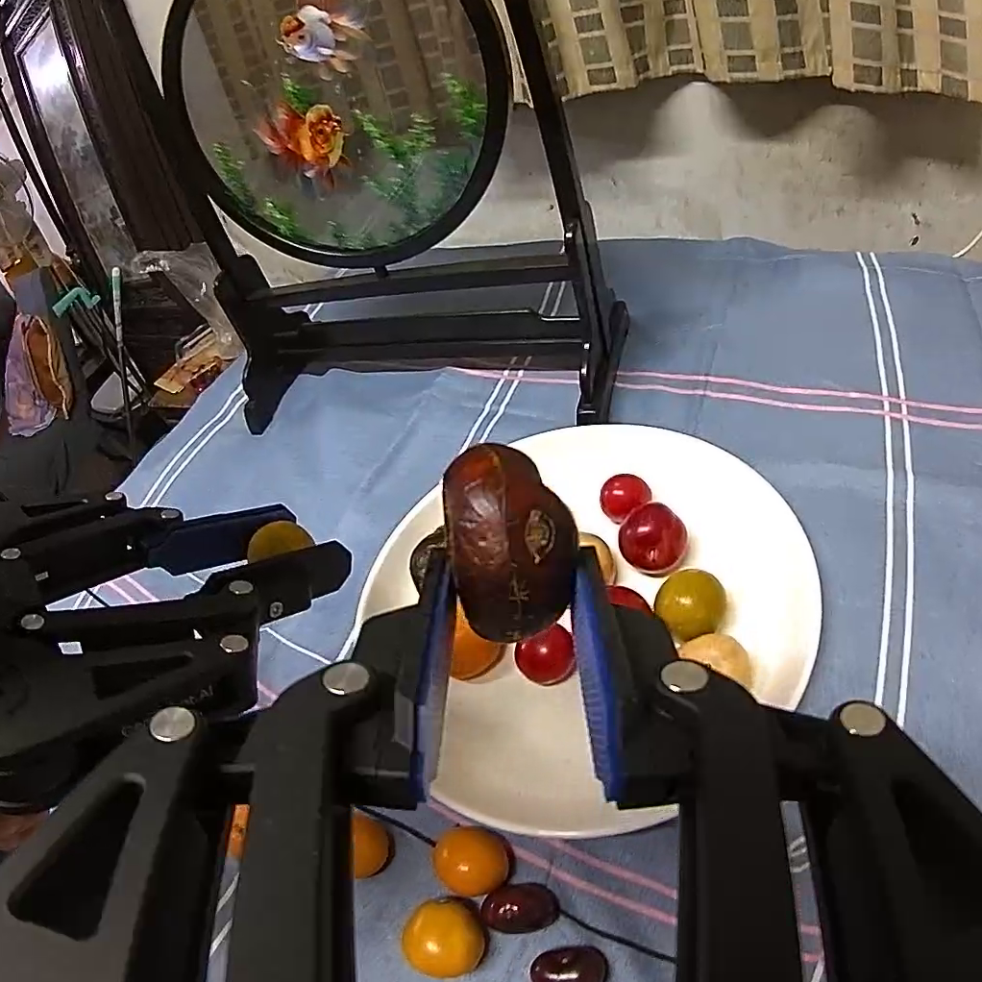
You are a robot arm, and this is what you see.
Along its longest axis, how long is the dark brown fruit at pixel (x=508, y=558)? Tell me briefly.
It's 39mm long.

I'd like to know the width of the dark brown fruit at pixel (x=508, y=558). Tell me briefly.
Approximately 26mm.

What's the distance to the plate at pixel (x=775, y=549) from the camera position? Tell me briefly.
Roughly 296mm.

